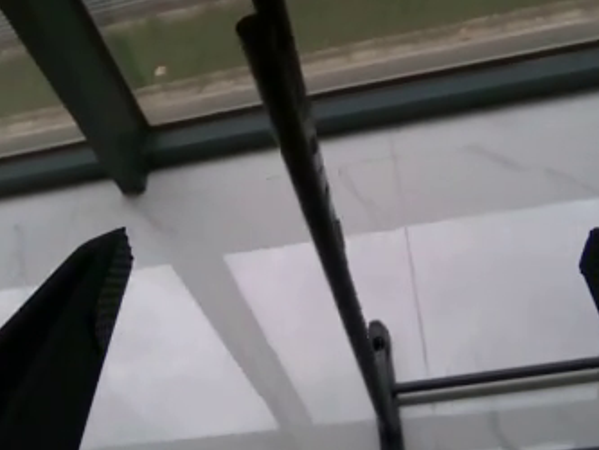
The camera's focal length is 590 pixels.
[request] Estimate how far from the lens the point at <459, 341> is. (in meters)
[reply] around 1.017 meters
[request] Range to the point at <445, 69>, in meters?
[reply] around 1.383 meters
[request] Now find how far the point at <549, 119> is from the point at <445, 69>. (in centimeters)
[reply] around 26.2 centimeters
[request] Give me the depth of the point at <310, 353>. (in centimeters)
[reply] around 106.8 centimeters
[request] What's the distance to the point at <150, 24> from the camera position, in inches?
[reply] around 51.3 inches
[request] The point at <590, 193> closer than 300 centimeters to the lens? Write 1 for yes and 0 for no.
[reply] 1
